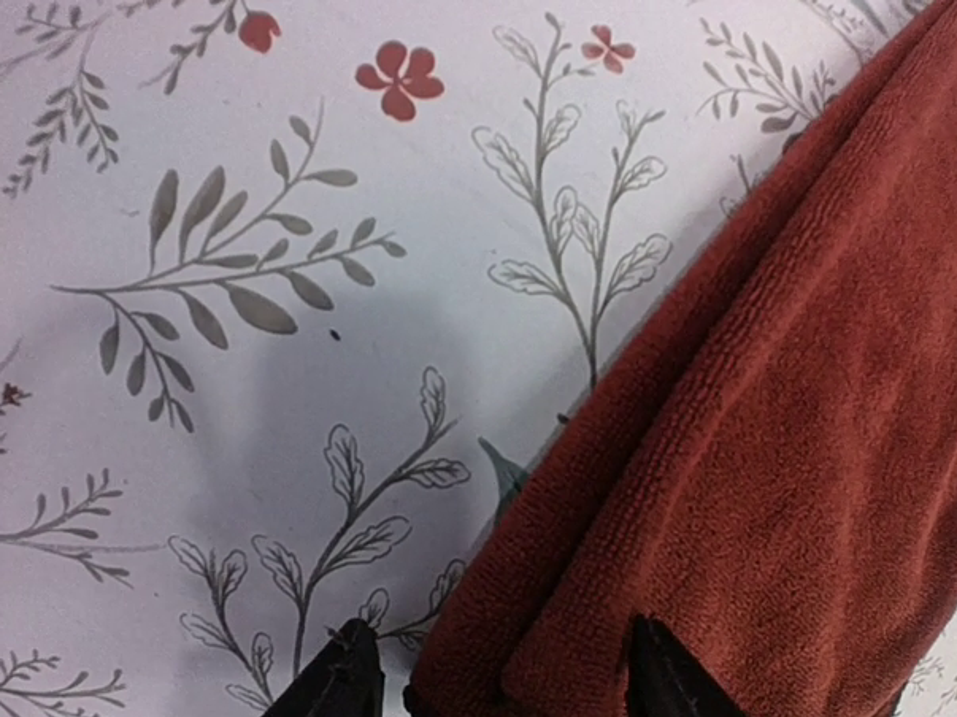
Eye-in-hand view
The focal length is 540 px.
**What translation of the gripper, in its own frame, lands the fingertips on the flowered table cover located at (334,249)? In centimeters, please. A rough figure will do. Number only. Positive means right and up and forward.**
(-3, 7, 3)

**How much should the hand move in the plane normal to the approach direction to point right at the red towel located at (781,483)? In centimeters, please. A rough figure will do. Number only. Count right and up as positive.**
(6, 2)

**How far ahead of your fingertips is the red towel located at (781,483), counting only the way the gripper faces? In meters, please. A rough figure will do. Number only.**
0.02

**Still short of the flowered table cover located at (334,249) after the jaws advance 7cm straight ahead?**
no

